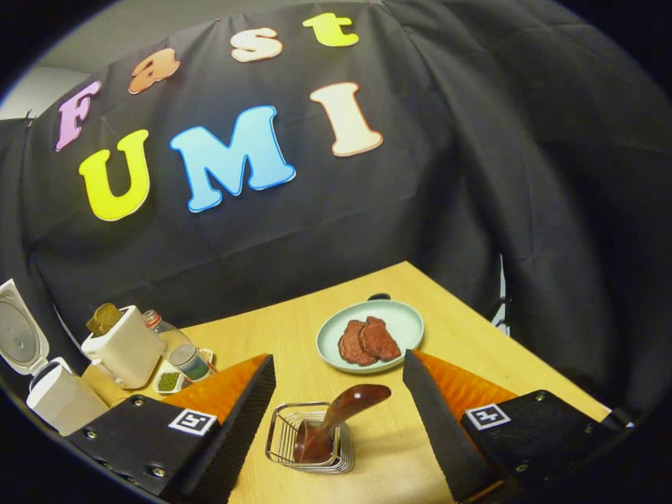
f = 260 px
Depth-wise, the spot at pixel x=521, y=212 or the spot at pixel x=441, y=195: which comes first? The spot at pixel x=521, y=212
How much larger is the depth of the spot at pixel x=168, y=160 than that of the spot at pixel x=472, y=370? 348 millimeters
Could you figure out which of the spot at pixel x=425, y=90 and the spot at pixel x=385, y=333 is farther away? The spot at pixel x=425, y=90
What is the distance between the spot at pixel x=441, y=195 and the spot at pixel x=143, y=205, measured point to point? 957 millimeters
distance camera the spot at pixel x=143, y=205 669 millimeters
